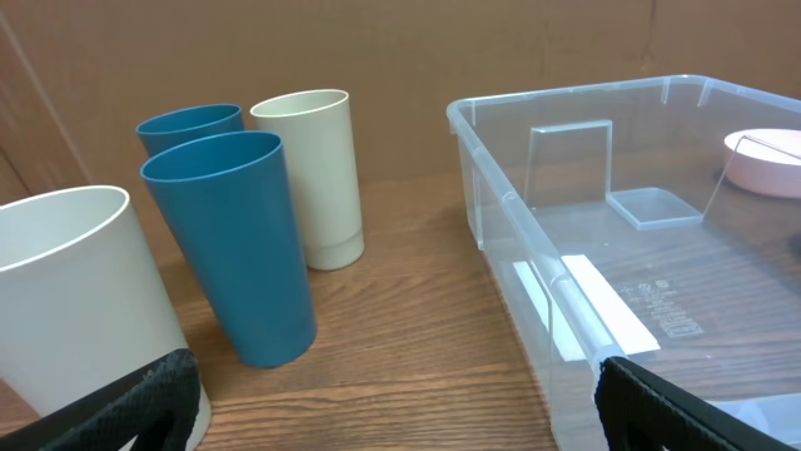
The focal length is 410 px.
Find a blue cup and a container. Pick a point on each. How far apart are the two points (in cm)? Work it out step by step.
Blue cup: pixel (215, 179), depth ≈ 23.1 cm
Container: pixel (643, 257), depth ≈ 38.2 cm
Difference in the image plane ≈ 33.9 cm
Depth difference = 38.2 - 23.1 = 15.1 cm
Distance = sqrt(difference in the image plane^2 + depth difference^2) = sqrt(33.9^2 + 15.1^2) = 37.1 cm
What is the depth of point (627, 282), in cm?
35.4
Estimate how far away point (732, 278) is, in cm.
34.4
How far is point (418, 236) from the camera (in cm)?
46.8
